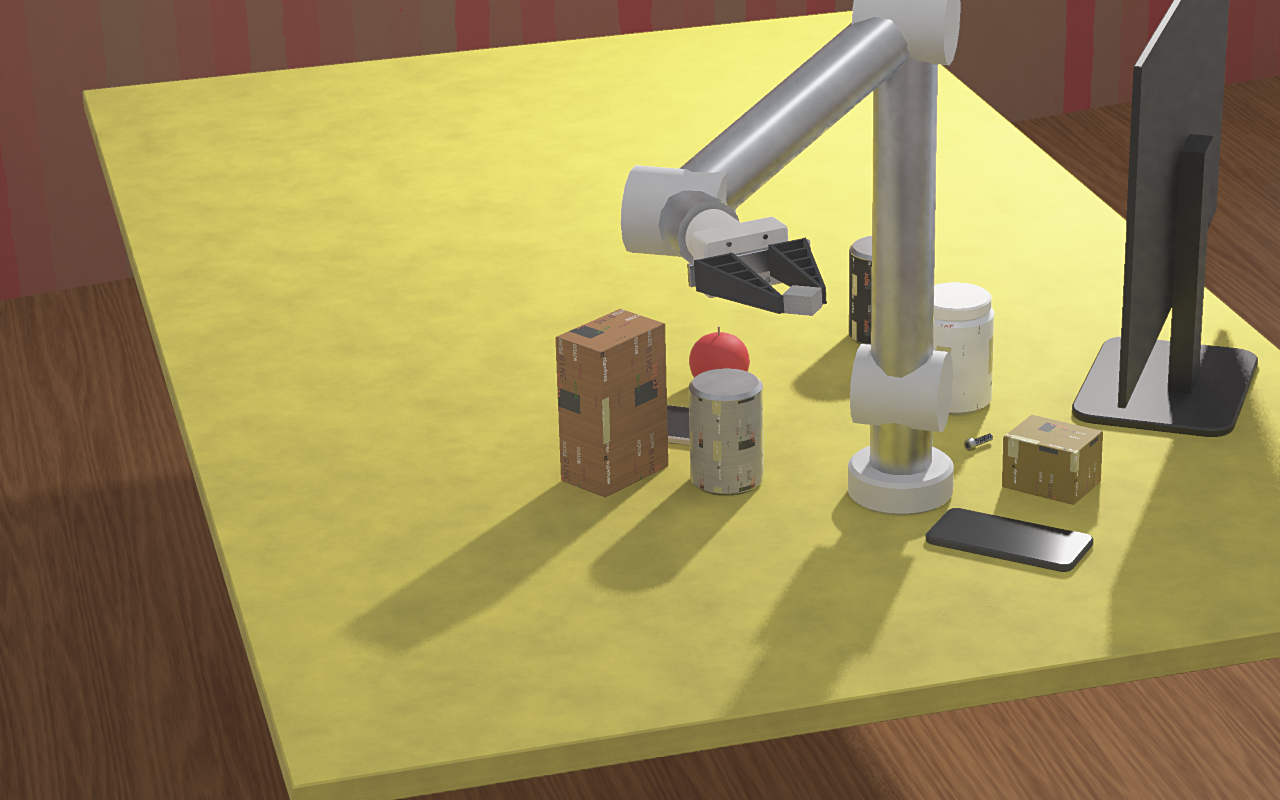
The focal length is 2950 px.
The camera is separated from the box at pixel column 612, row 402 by 2.92m.
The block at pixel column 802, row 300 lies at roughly 2.42m from the camera.
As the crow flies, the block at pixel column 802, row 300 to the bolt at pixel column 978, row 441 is 0.66m.
